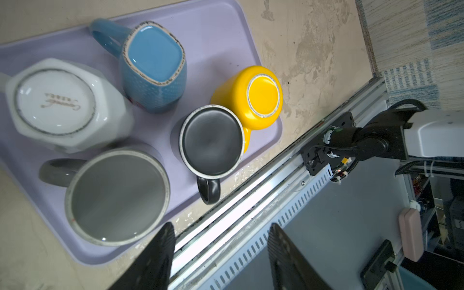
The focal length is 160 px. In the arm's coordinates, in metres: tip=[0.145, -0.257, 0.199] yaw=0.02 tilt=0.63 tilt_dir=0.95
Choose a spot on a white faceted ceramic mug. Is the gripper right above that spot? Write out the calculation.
White faceted ceramic mug: at (54, 105)
Going straight down, the gripper lands at: (178, 177)
Error right in the image ≈ -0.105 m
Error up in the image ≈ 0.075 m
Image right, in the arm's axes = (cos(yaw), sin(yaw)) = (cos(0.02), sin(0.02)) = (1.000, 0.020)
Image up, in the arm's axes = (-sin(yaw), cos(yaw)) = (-0.020, 1.000)
Move = error right × image right + error up × image up = -0.105 × (1.000, 0.020) + 0.075 × (-0.020, 1.000) = (-0.106, 0.073) m
Goal = tip + move = (0.145, -0.257) + (-0.106, 0.073) = (0.039, -0.184) m
Distance to move = √((-0.106)² + 0.073²) = 0.129 m
Lined up (within 0.02 m)? 0.129 ≥ 0.02, so no
